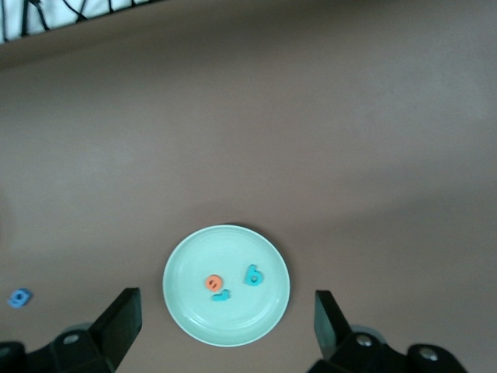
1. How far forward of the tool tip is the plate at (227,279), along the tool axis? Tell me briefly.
31.5 centimeters from the fingertips.
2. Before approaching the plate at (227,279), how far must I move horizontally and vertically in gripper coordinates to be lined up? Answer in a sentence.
It's 2.4 centimeters to the left and 12.7 centimeters down in the gripper's frame.
